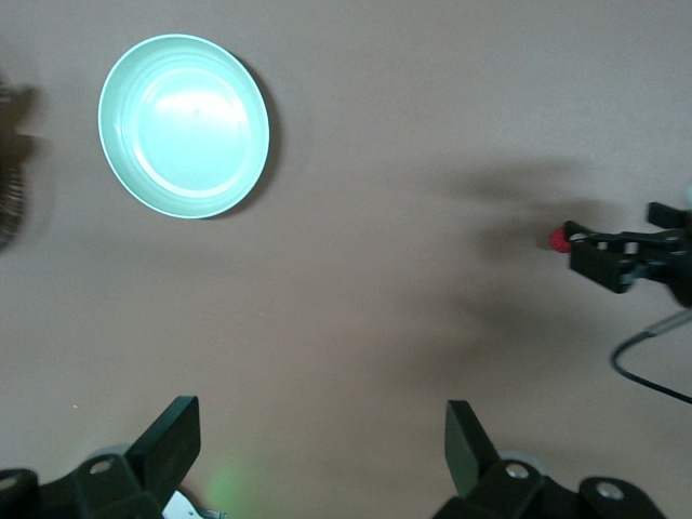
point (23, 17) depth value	47.3 cm
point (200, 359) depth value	56.7 cm
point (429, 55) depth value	45.2 cm
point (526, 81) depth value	45.1 cm
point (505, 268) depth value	50.4 cm
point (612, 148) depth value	46.2 cm
